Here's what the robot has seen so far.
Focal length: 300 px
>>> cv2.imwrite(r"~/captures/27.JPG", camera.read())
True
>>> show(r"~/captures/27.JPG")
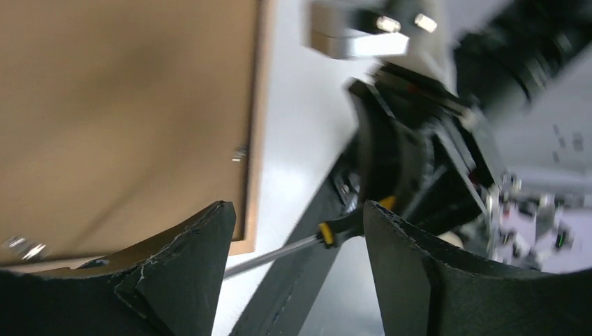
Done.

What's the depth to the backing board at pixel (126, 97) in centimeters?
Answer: ~25.3 cm
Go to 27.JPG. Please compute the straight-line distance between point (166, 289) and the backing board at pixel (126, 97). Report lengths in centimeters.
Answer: ~22.6 cm
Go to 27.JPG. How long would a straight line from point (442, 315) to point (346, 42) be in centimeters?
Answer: ~10.6 cm
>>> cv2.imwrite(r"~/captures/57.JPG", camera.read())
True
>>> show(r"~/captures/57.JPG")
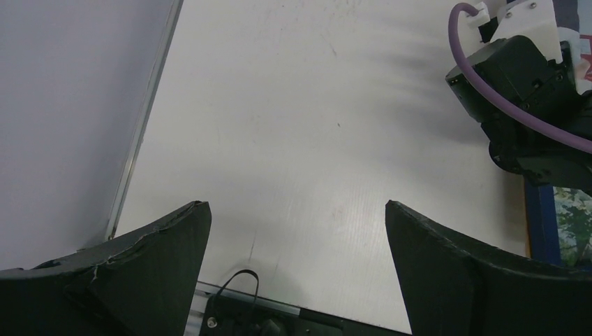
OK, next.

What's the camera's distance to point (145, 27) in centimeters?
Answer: ~46.9 cm
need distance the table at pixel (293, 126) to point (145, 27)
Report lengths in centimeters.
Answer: ~28.6 cm
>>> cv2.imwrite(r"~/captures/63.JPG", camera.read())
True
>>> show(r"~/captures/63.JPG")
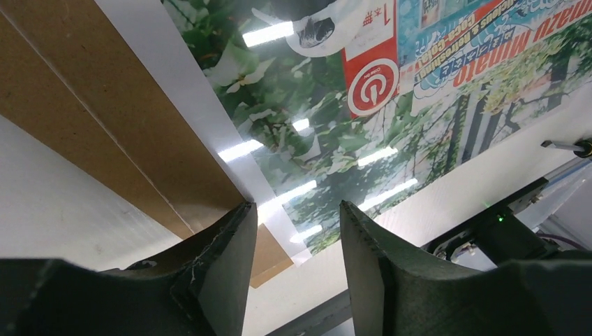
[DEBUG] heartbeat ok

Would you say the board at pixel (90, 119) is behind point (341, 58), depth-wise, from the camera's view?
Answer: No
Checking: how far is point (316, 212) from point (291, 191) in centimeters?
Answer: ~3.2 cm
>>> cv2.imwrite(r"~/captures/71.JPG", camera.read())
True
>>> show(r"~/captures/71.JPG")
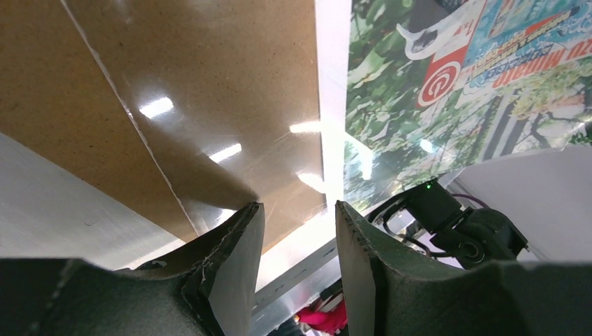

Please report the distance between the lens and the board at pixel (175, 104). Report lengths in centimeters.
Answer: ~8.1 cm
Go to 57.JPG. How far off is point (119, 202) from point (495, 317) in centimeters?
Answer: ~52.7 cm
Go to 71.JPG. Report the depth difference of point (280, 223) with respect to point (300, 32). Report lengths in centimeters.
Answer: ~11.0 cm
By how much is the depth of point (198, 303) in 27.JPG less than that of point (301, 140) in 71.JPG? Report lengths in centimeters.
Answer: 3.9 cm
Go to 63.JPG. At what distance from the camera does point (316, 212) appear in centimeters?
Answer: ~18.6 cm
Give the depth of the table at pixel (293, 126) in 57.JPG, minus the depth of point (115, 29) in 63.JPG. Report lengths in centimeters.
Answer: 38.2 cm
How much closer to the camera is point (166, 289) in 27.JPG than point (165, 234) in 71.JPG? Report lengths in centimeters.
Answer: 5.3 cm
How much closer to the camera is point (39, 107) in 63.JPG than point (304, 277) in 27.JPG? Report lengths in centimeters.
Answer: 37.8 cm
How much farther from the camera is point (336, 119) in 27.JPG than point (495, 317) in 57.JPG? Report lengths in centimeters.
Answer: 46.5 cm
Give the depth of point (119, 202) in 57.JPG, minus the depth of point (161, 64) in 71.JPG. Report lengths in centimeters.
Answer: 40.9 cm
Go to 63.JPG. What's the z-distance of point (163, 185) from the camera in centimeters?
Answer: ~12.1 cm
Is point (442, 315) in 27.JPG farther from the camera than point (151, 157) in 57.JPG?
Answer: No
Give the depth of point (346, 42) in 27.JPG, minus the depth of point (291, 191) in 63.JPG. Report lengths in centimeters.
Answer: -3.5 cm
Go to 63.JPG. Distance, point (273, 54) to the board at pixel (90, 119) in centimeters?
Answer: ~6.2 cm
